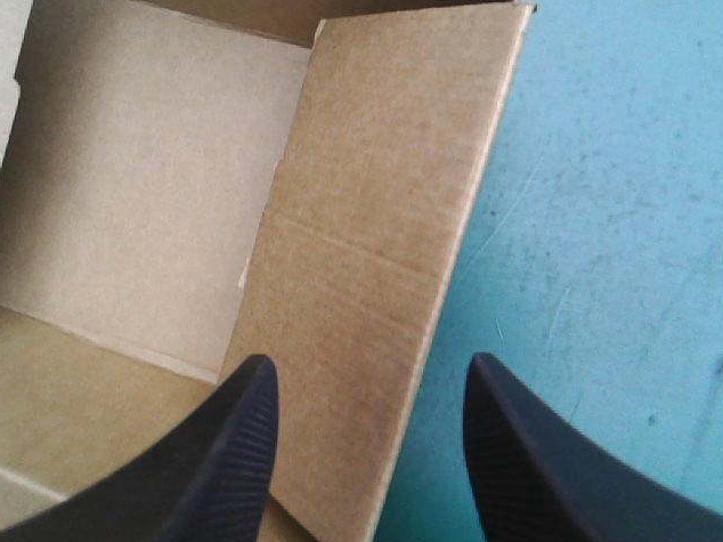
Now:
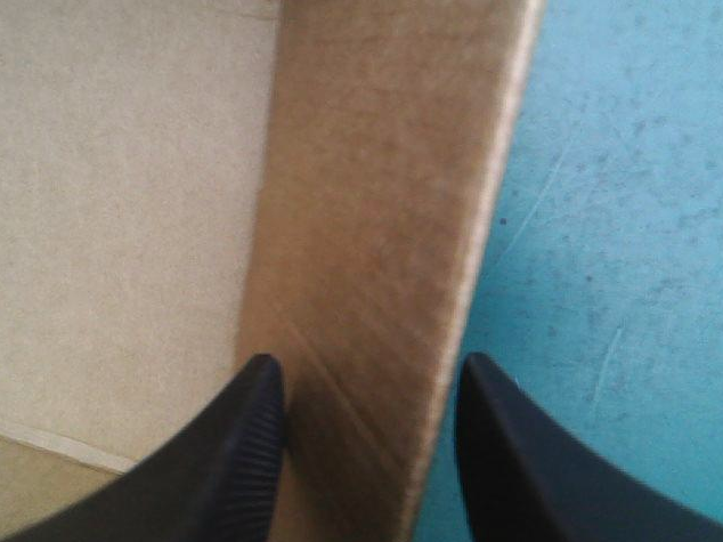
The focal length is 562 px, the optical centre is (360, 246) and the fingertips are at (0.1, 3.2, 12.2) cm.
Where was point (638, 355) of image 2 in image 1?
[579, 306]
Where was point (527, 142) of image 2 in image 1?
[511, 162]
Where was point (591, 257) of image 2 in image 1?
[550, 239]
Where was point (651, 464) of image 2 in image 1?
[588, 384]
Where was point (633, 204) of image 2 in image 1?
[578, 206]
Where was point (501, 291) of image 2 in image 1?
[488, 260]
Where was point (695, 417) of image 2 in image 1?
[617, 350]
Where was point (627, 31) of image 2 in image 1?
[578, 97]
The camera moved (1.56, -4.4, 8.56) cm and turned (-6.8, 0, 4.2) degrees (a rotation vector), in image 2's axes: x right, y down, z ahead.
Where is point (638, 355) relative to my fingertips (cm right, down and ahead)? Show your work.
In image 1: (579, 306)
Lens distortion: small
Without the rotation = (579, 306) rotated by (6.8, 0, -4.2) degrees = (579, 223)
Disparity in y = 223 - 355 = -132 px
Pixels from centre = 223 - 246 = -23 px
Depth = (focal length · move down - pixels from centre · move ahead) / disparity = (562 · (-4.4) - (-23) · 8.56) / (-132) = (-2472.8 - (-196.88)) / (-132) = -2275.92 / (-132) = 17.2 cm
Right of the camera = (x - centre x) · depth / focal length = (638 - 360) · 17.2 / 562 = 8.5 cm
Down from the camera = (y - centre y) · depth / focal length = (355 - 246) · 17.2 / 562 = 3.3 cm
Offset = (right, down, depth) - fingertips = (8.5, 3.3, 17.2) - (0.1, 3.2, 12.2) = (8.4, 0.1, 5.0) cm
Between the fingers? no
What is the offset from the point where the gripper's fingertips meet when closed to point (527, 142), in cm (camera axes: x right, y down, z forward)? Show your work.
In image 1: (511, 162)
Lens distortion: small
Without the rotation = (511, 162) rotated by (6.8, 0, -4.2) degrees = (506, 81)
Disparity in y = 81 - 142 = -61 px
Pixels from centre = 81 - 246 = -165 px
Depth = (focal length · move down - pixels from centre · move ahead) / disparity = (562 · (-4.4) - (-165) · 8.56) / (-61) = (-2472.8 - (-1412.4)) / (-61) = -1060.4 / (-61) = 17.4 cm
Right of the camera = (x - centre x) · depth / focal length = (527 - 360) · 17.4 / 562 = 5.2 cm
Down from the camera = (y - centre y) · depth / focal length = (142 - 246) · 17.4 / 562 = -3.2 cm
Offset = (right, down, depth) - fingertips = (5.2, -3.2, 17.4) - (0.1, 3.2, 12.2) = (5.1, -6.4, 5.2) cm
Between the fingers? no
